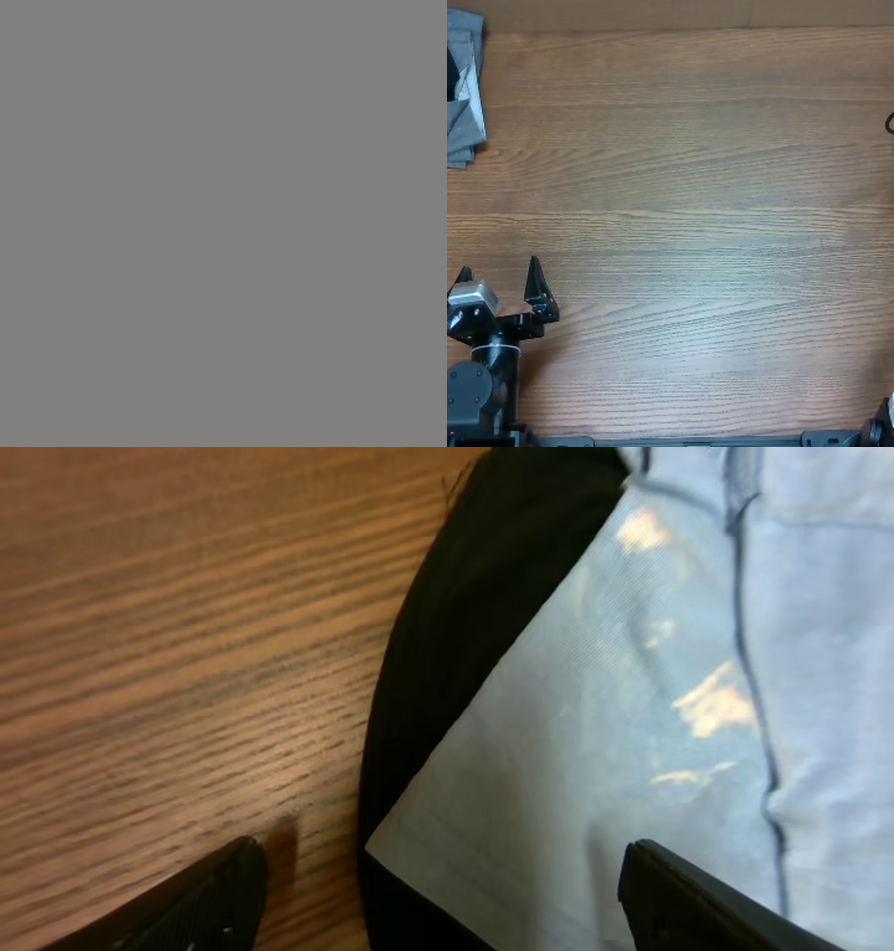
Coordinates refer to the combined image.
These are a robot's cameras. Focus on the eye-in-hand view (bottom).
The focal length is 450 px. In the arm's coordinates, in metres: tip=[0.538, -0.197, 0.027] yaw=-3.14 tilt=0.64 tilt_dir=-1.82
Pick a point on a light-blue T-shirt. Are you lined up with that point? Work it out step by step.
Light-blue T-shirt: pixel (671, 729)
Spot straight below the gripper: (430, 852)
Gap right in the image ≈ 0.066 m
Gap up in the image ≈ 0.032 m
Image right, in the arm's axes = (cos(yaw), sin(yaw)) = (cos(-3.14), sin(-3.14)) = (-1.000, -0.002)
Image up, in the arm's axes = (-sin(yaw), cos(yaw)) = (0.002, -1.000)
Move = gap right · image right + gap up · image up = 0.066 · (-1.000, -0.002) + 0.032 · (0.002, -1.000) = (-0.066, -0.032) m
Target = tip + move = (0.538, -0.197) + (-0.066, -0.032) = (0.472, -0.229) m
Distance to move = √((-0.066)² + (-0.032)²) = 0.073 m
Lined up (within 0.02 m)? 0.073 ≥ 0.02, so no
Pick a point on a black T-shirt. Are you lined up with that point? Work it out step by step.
Black T-shirt: pixel (462, 615)
Spot straight below the gripper: (430, 852)
Gap right in the image ≈ 0.009 m
Gap up in the image ≈ 0.063 m
Image right, in the arm's axes = (cos(yaw), sin(yaw)) = (cos(-3.14), sin(-3.14)) = (-1.000, -0.002)
Image up, in the arm's axes = (-sin(yaw), cos(yaw)) = (0.002, -1.000)
Move = gap right · image right + gap up · image up = 0.009 · (-1.000, -0.002) + 0.063 · (0.002, -1.000) = (-0.009, -0.063) m
Target = tip + move = (0.538, -0.197) + (-0.009, -0.063) = (0.529, -0.260) m
Distance to move = √((-0.009)² + (-0.063)²) = 0.064 m
Lined up (within 0.02 m)? 0.064 ≥ 0.02, so no
